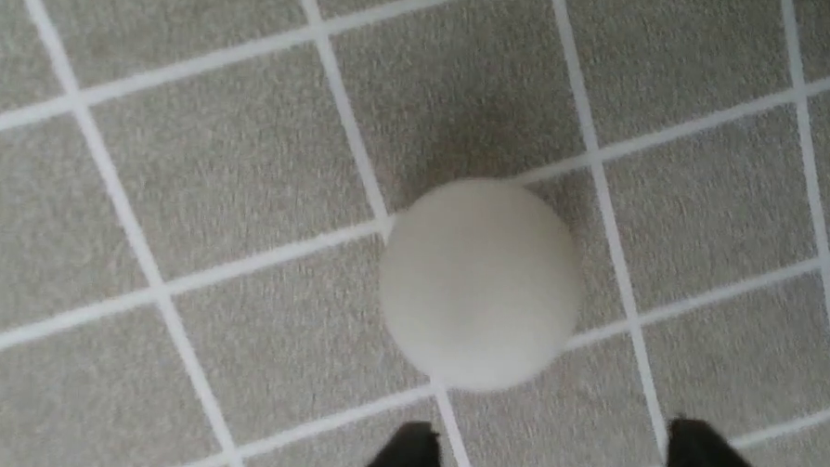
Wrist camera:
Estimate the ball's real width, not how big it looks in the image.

approximately 39 mm

